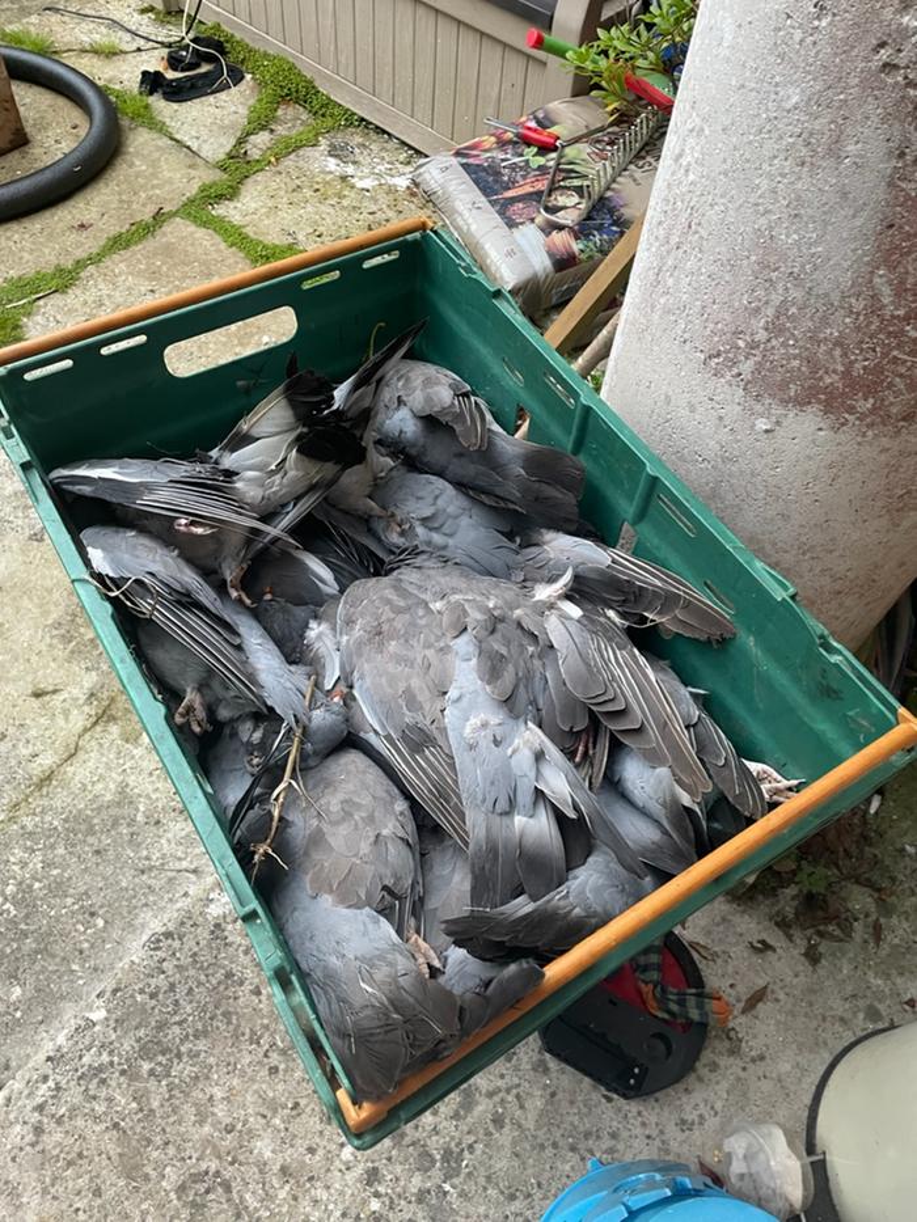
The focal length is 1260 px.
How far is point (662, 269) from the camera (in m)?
0.93
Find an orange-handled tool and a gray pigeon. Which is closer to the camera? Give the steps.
Orange-handled tool: at (528, 132), depth ~ 153.5 cm
Gray pigeon: at (366, 927), depth ~ 86.0 cm
Compare the depths: 86.0 < 153.5
Closer: gray pigeon
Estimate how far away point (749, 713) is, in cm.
94.5
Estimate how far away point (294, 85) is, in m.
1.98
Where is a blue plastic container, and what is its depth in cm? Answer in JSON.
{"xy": [649, 1197], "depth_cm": 89.0}
